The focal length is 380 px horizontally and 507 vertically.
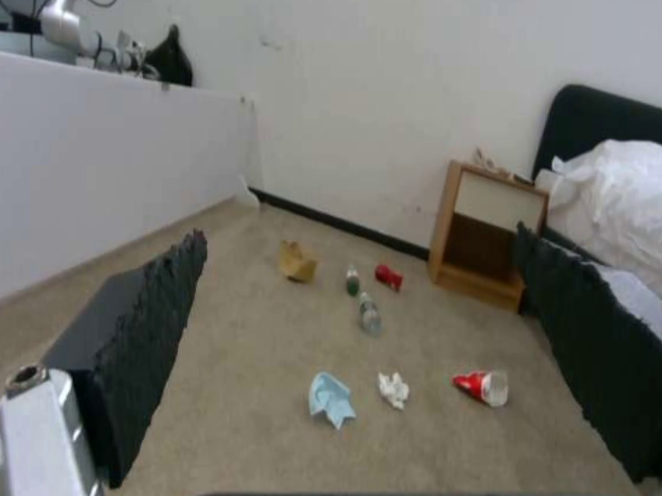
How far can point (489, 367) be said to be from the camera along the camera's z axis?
1228 mm

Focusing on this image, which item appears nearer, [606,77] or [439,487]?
[439,487]

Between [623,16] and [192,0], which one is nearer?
[623,16]

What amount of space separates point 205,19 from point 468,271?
1.687m

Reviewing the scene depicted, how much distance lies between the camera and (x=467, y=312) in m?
1.580

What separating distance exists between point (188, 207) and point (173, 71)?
83.0 centimetres

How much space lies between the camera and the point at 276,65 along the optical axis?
2.022m

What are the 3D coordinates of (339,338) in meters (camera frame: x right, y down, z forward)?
(0.024, 0.202, 1.128)

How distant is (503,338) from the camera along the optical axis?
1.448 metres

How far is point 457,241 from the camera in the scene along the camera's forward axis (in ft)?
6.171

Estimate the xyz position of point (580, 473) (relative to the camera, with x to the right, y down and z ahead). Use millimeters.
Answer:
(595, 405, 900)

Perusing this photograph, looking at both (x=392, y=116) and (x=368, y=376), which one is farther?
(x=392, y=116)

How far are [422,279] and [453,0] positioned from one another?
3.361 ft

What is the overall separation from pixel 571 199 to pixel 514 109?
1.775 ft

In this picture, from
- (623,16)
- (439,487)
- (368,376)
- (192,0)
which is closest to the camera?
(439,487)

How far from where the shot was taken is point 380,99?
1.965 meters

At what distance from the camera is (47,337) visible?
0.806 meters

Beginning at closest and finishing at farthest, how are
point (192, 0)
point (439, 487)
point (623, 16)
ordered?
point (439, 487) → point (623, 16) → point (192, 0)

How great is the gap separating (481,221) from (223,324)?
47.28 inches

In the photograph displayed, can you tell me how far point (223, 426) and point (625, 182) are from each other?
4.338 feet

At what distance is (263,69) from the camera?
203.7 centimetres

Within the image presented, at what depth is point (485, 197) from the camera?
168.1cm

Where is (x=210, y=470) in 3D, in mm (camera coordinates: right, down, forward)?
(-207, 287, 649)
